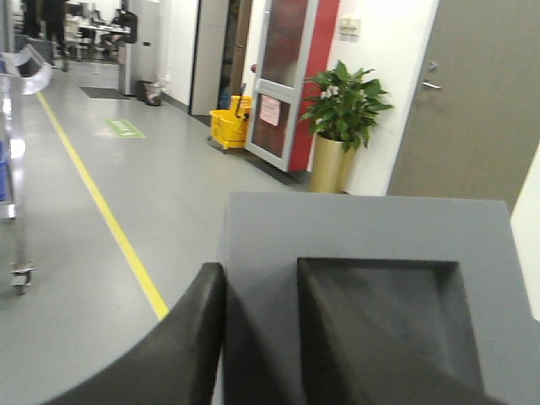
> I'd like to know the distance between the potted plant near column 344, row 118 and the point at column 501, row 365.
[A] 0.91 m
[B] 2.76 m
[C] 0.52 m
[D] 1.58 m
B
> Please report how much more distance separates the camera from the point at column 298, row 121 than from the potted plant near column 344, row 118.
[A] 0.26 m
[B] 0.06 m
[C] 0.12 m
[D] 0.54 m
D
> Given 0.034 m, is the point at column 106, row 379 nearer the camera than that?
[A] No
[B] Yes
A
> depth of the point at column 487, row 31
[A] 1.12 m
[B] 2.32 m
B
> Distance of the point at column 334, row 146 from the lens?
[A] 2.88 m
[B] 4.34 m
A
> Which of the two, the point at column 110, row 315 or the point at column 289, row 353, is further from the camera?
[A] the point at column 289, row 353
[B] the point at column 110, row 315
B
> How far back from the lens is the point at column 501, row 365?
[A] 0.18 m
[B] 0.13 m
B
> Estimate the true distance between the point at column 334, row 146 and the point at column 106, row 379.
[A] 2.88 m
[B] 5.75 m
A
